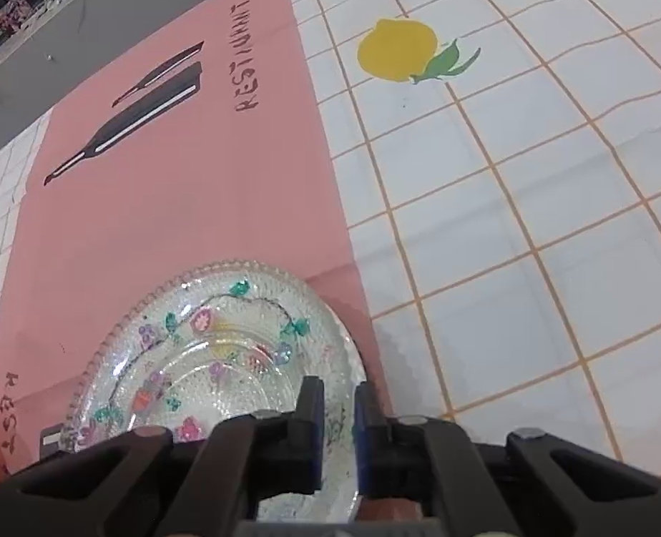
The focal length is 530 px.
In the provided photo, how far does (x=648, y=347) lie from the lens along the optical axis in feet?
0.51

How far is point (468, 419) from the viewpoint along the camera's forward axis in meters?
0.17

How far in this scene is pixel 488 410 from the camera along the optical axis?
172mm

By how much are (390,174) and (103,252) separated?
191 mm

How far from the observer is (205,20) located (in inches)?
17.01

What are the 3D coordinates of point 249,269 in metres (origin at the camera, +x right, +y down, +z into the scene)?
(-0.033, 0.000, 0.220)

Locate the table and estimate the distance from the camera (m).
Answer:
[599, 128], 0.203 m

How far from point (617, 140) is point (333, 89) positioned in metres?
0.16

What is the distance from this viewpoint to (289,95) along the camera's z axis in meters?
0.31

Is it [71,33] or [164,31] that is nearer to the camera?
[164,31]

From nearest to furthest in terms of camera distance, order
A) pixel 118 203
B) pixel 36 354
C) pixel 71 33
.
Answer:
pixel 36 354 < pixel 118 203 < pixel 71 33

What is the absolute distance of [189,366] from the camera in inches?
8.59

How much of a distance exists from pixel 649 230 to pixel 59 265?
1.148 ft

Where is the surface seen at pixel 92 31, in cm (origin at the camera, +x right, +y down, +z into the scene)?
(-68.5, -67.7, 132.5)

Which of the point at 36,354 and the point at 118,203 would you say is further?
the point at 118,203

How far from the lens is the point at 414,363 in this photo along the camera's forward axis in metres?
0.19

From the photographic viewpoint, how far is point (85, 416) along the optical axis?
22.4 centimetres

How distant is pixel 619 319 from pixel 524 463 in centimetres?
10.9
